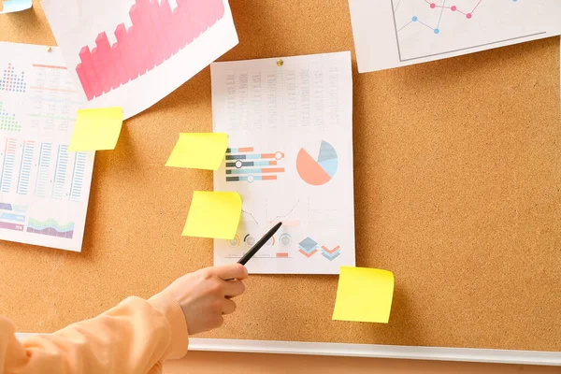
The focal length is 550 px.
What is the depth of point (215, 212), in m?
0.784
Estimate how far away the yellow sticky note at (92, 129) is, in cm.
83.8
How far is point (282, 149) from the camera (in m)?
0.766
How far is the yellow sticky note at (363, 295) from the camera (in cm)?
72.7
